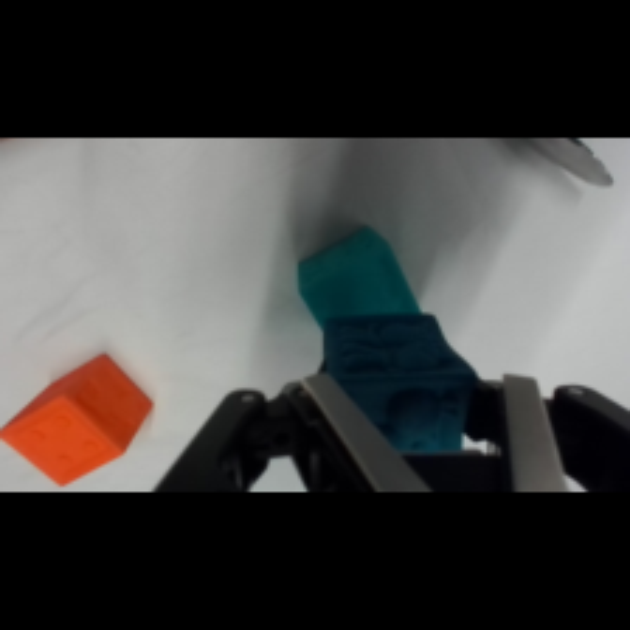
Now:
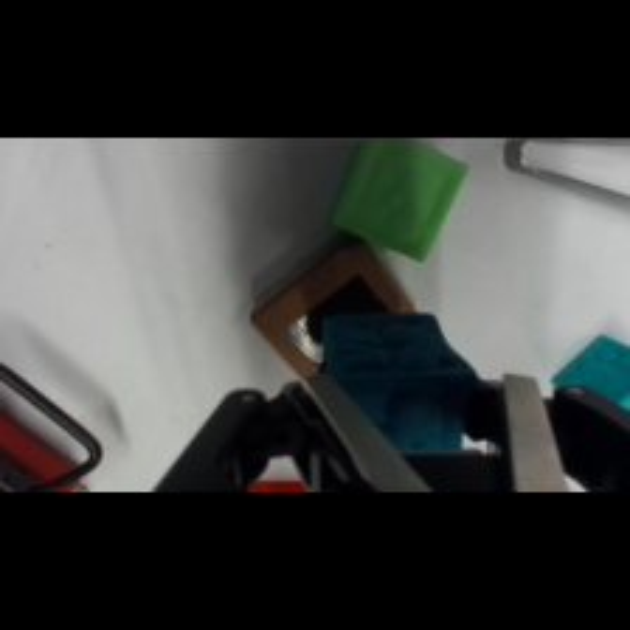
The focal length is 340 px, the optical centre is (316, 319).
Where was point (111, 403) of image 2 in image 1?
out of view
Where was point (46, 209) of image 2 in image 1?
out of view
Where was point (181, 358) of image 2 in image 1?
out of view
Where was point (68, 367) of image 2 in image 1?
out of view
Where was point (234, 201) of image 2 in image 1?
out of view
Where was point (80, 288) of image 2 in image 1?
out of view
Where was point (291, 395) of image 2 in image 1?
on the gripper
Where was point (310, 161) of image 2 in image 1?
out of view
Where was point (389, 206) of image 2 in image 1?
out of view
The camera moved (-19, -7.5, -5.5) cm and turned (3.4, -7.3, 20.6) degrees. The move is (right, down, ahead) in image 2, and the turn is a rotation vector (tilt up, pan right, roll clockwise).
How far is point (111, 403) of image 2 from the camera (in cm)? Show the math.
In image 1: out of view, so can't triangulate
Estimated depth ≈ 26.9 cm
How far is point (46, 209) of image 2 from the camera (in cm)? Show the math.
In image 1: out of view, so can't triangulate
Estimated depth ≈ 22.4 cm
